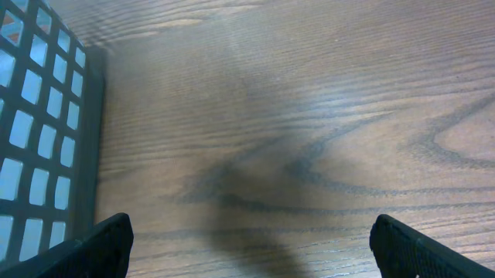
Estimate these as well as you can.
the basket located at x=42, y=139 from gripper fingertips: 7 inches
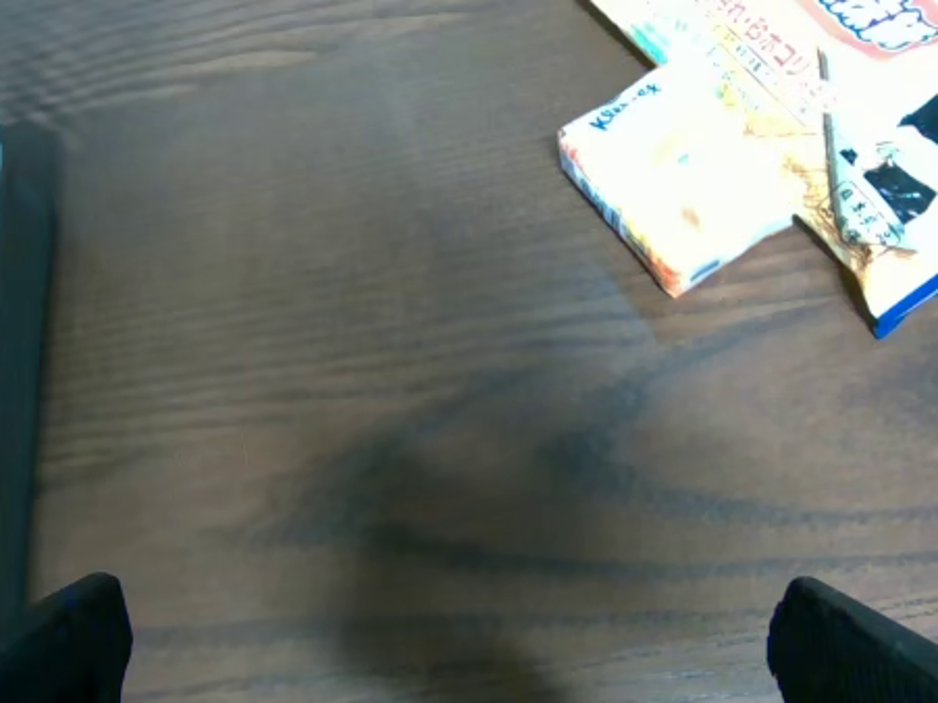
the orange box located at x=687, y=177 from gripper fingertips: 7 inches
